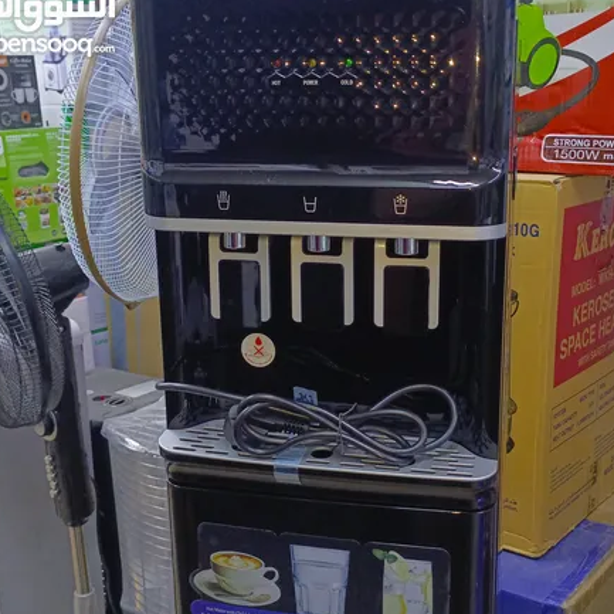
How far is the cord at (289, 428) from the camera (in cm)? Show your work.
Edge pixels: (158, 388), (447, 390)
Physical size ≈ 28.0 cm
Size in pixels = √((447 − 158)² + (390 − 388)²) = 289 px
Focal length ≈ 870 px
Depth = focal length × physical size ÷ size in pixels = 870 × 28.0 ÷ 289 = 84.3 cm
